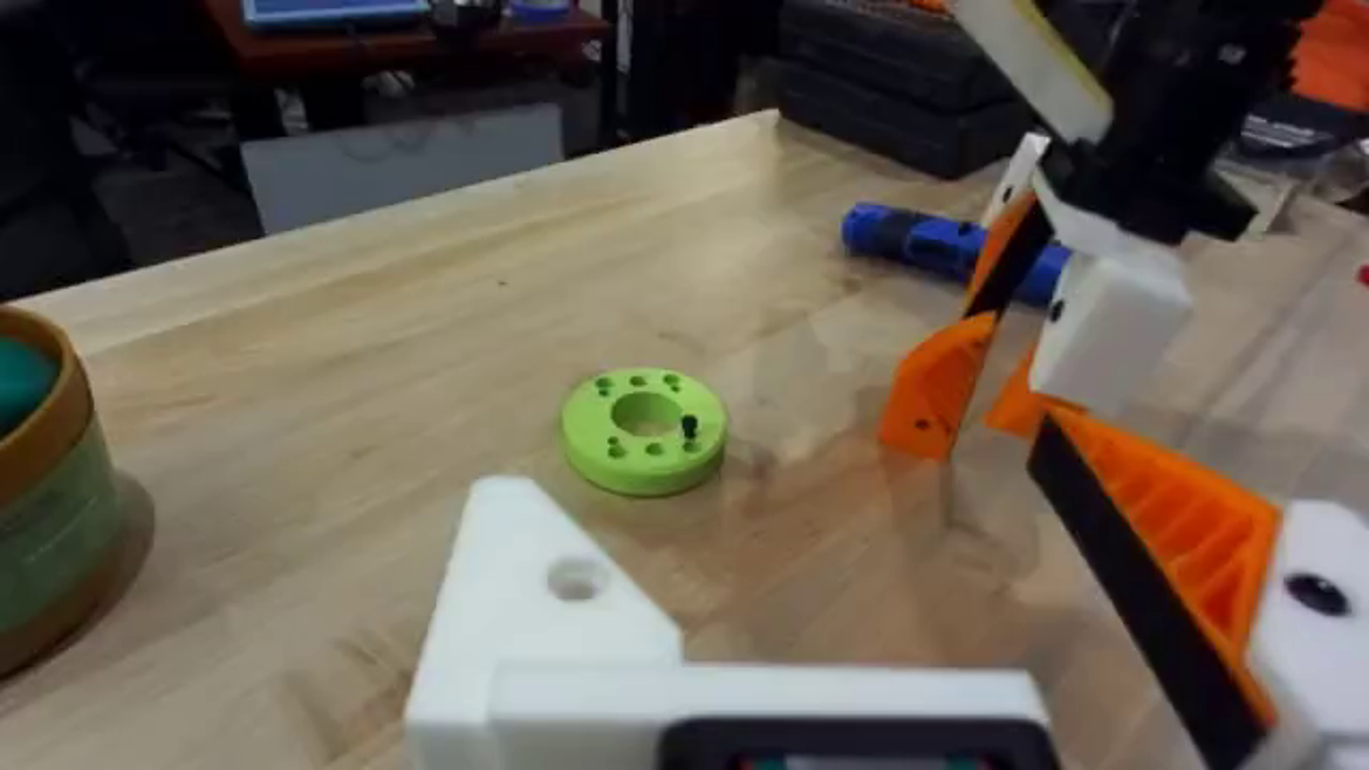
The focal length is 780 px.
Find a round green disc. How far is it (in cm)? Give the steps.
Pixel: (644, 450)
Edges: (563, 432), (726, 432)
Size in the image = 726 - 563 = 163 px
True size ≈ 8.6 cm
Distance from the camera = focal length · true size / size in the image = 780 · 8.6 / 163 = 41.2 cm
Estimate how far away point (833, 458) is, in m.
0.436
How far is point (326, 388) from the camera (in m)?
0.449
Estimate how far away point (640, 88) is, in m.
2.823
